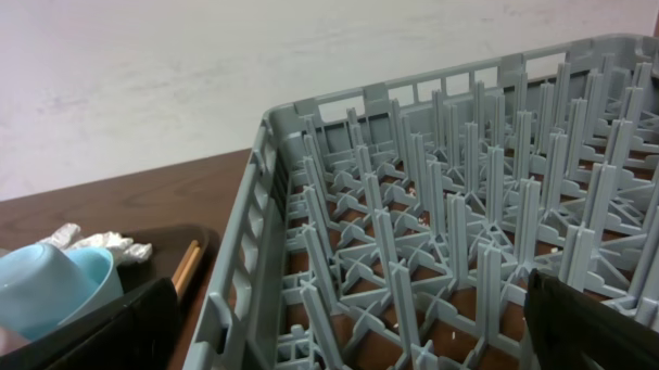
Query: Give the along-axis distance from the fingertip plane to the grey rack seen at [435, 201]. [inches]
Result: 7.7 in
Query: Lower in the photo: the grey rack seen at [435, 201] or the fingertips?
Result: the fingertips
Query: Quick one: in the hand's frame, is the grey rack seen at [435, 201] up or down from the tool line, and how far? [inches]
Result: down 2.9 in
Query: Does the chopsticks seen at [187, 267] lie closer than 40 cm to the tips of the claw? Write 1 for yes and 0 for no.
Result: 1
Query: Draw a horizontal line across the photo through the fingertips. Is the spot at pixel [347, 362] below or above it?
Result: below
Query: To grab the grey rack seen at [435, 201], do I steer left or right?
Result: right
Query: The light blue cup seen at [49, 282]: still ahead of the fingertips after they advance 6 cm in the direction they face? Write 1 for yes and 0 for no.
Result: 1
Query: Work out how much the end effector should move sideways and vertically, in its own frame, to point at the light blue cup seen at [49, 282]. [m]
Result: left 0.235 m, down 0.120 m
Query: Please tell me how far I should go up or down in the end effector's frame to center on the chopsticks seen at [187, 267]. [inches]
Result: down 6.4 in
